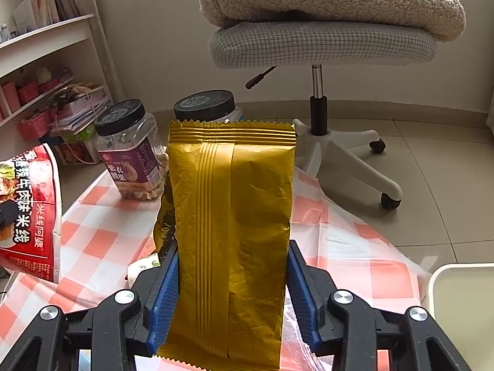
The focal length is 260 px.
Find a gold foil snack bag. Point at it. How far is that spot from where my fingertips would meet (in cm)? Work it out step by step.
Where the fingertips would meet: pixel (237, 255), depth ≈ 12.9 cm
Gold foil snack bag: pixel (231, 173), depth ≈ 10.2 cm
Ahead = object depth - fingertip depth = 10.2 - 12.9 = -2.7 cm
Right of the fingertips ≈ -0.2 cm
Down from the fingertips ≈ -4.0 cm
Distance = √(ahead² + right² + down²) = √((-2.7)² + (-0.2)² + (-4.0)²) = 4.8 cm
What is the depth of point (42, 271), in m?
0.173
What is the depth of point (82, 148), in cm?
119.3
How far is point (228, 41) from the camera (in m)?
0.389
